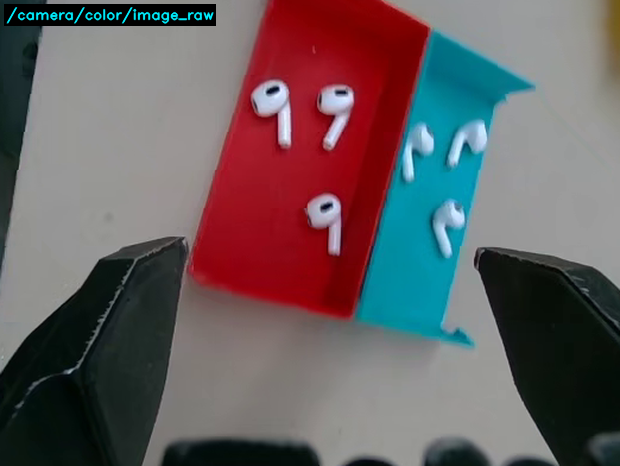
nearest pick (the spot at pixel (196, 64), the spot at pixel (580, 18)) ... The spot at pixel (196, 64)
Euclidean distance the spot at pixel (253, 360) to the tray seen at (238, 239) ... 6.0 cm
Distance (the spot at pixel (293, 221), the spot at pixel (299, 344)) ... 6.3 cm
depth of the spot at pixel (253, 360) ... 23.1 cm
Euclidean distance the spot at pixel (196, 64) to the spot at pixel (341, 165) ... 8.7 cm
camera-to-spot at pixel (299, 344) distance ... 24.0 cm
